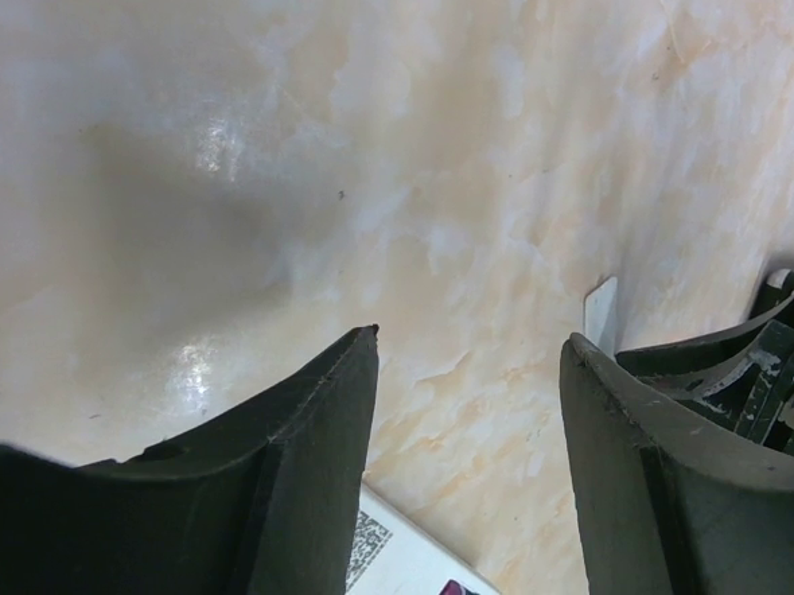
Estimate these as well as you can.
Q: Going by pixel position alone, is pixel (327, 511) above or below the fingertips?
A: below
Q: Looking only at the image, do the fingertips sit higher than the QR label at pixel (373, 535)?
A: yes
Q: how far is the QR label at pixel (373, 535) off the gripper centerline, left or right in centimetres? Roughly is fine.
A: 3 to the left
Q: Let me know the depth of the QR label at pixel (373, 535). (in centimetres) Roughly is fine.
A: 18
